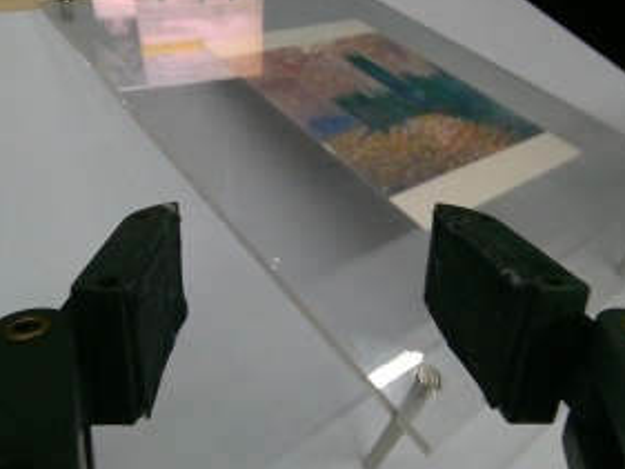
Tell me the distance between the camera and point column 352, row 252.
a. 171.5 cm
b. 48.0 cm
c. 25.4 cm
d. 90.7 cm
c
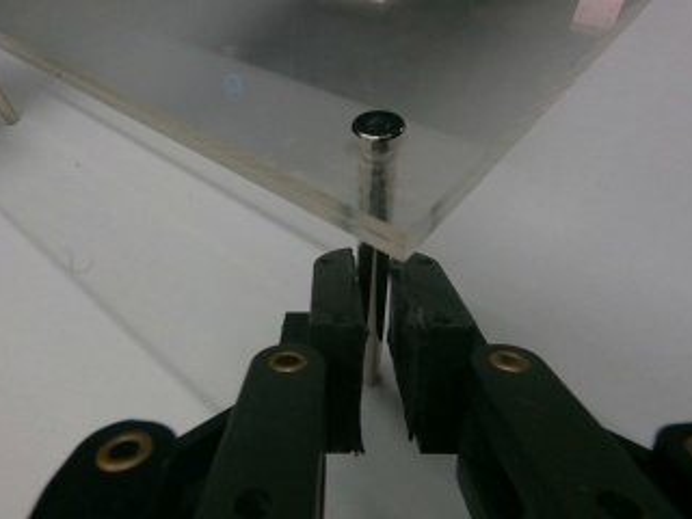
Tell me the distance between the camera and point column 202, row 293.
a. 1.8 cm
b. 3.6 cm
c. 7.2 cm
d. 14.2 cm
d
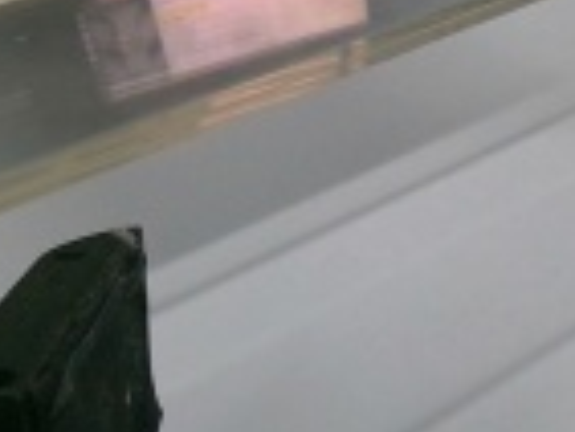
Tell me the distance between the camera and point column 328, row 50.
a. 8.6 cm
b. 4.9 cm
c. 27.2 cm
d. 15.3 cm
d
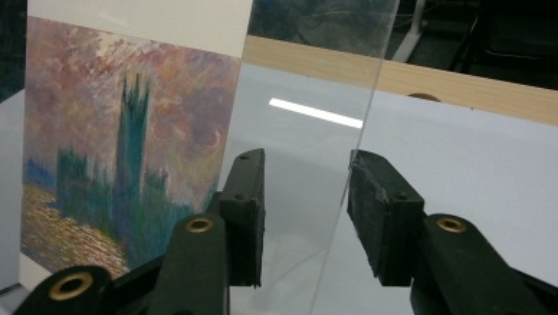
Tell me the distance between the camera and point column 554, row 95.
a. 78.1 cm
b. 37.2 cm
b
